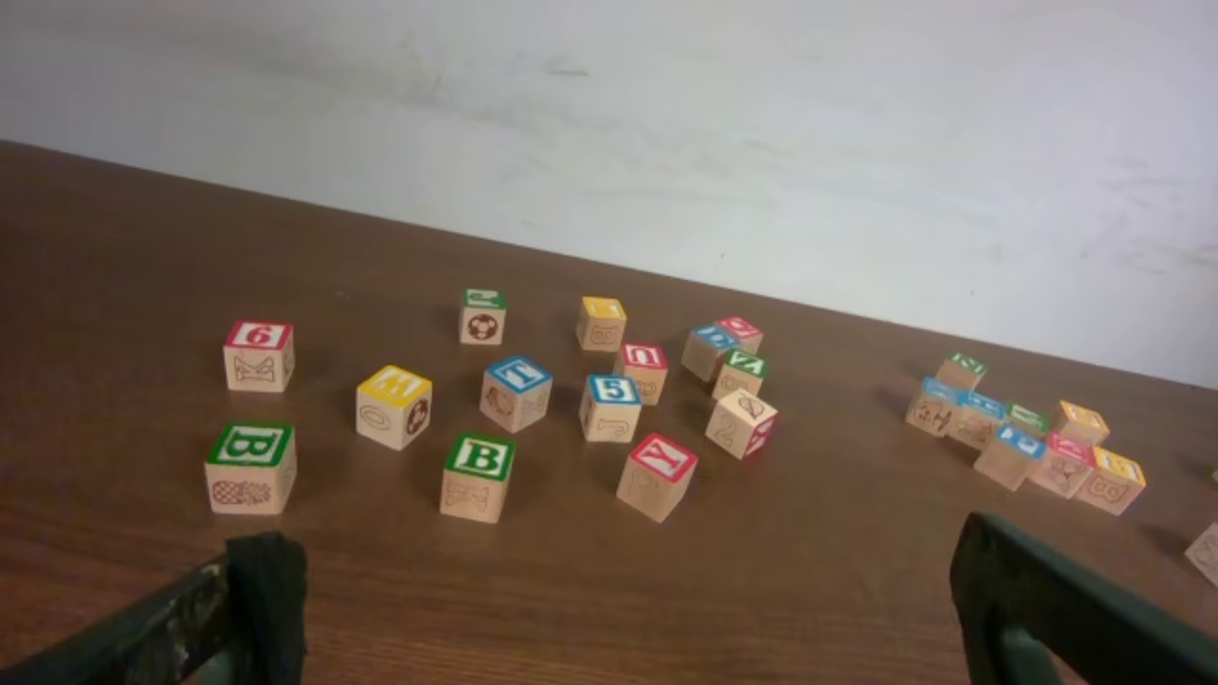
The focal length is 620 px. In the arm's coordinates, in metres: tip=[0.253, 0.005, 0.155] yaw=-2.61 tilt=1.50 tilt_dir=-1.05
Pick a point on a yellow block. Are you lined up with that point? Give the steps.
Yellow block: at (394, 387)
Where the gripper would land, going straight down: below the picture
Offset right in the picture ≈ -0.093 m
Offset up in the picture ≈ 0.217 m
Picture right, in the arm's axes = (cos(yaw), sin(yaw)) = (cos(-2.61), sin(-2.61)) = (-0.862, -0.507)
Picture up, in the arm's axes = (-sin(yaw), cos(yaw)) = (0.507, -0.862)
Move = offset right × picture right + offset up × picture up = -0.093 × (-0.862, -0.507) + 0.217 × (0.507, -0.862) = (0.190, -0.140) m
Goal = tip + move = (0.253, 0.005) + (0.190, -0.140) = (0.443, -0.135) m
Length of the move = √(0.190² + (-0.140)²) = 0.236 m
Lined up (within 0.02 m)? 0.236 ≥ 0.02, so no
